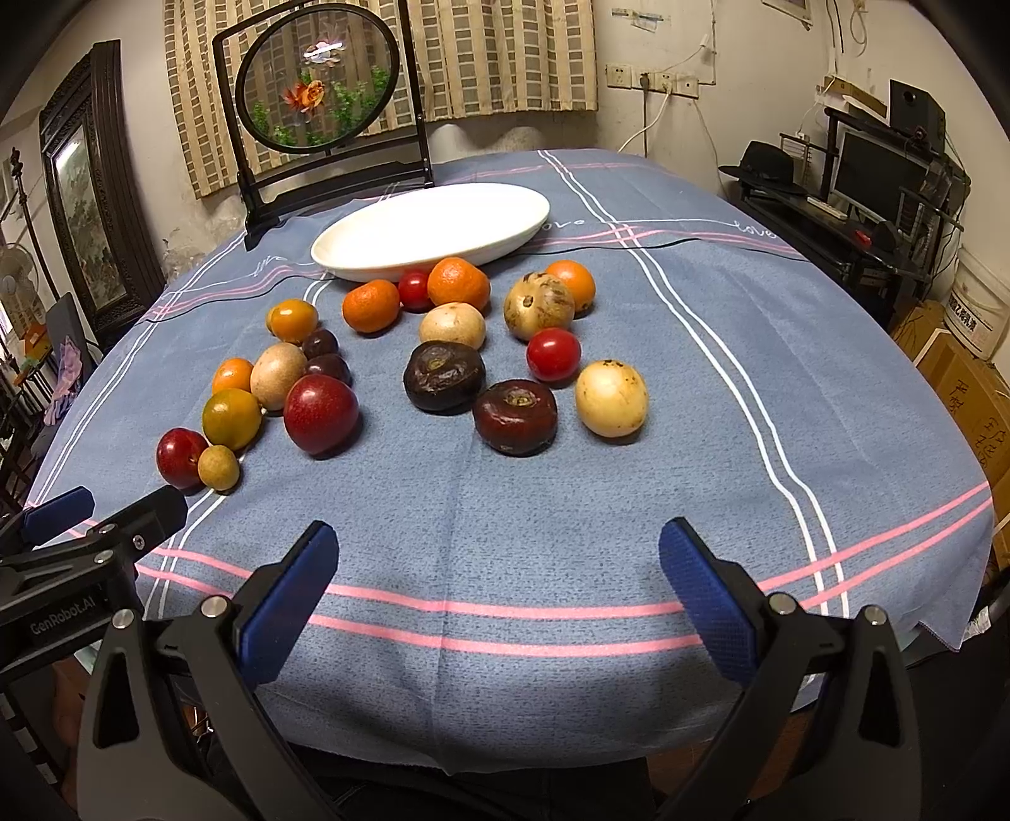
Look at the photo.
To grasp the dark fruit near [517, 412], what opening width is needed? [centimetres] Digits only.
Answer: 3.9
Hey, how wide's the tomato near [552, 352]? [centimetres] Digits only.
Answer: 2.9
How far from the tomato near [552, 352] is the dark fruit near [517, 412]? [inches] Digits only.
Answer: 1.8
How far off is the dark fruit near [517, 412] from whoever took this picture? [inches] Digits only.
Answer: 7.1
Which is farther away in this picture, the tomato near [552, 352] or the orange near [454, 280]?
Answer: orange
